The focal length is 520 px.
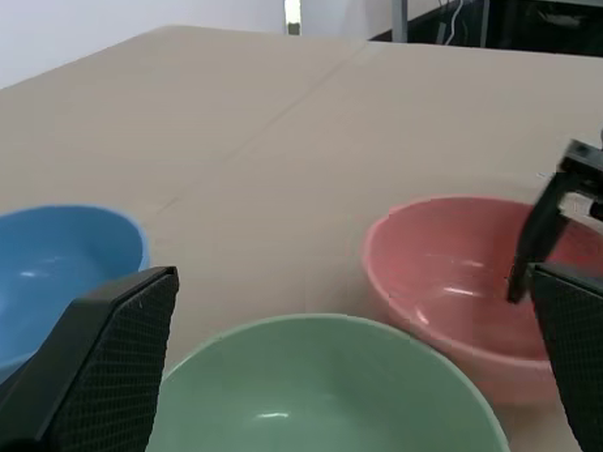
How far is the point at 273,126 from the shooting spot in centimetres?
53.1

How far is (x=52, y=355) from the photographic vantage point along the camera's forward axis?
2.56 inches

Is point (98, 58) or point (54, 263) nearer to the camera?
point (54, 263)

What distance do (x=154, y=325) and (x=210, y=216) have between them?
0.307 metres

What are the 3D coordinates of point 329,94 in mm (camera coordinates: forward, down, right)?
(598, -151, 32)

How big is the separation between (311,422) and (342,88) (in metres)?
0.462

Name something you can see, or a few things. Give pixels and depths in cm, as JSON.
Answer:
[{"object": "green bowl", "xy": [319, 444], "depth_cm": 21.9}, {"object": "blue bowl", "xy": [5, 288], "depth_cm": 31.0}]

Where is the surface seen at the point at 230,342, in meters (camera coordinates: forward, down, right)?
(0.223, 0.051, -0.031)

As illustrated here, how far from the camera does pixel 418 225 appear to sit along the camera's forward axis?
0.962ft

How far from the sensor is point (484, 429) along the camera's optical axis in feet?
0.582

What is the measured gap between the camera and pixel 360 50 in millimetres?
745

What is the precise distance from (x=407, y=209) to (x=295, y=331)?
4.09 inches

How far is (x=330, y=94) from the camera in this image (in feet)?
1.961

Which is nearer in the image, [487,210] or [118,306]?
[118,306]

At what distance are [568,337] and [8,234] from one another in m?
0.323

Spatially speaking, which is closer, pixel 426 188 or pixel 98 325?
pixel 98 325

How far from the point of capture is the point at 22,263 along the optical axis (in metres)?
0.319

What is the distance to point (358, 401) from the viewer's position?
0.226 meters
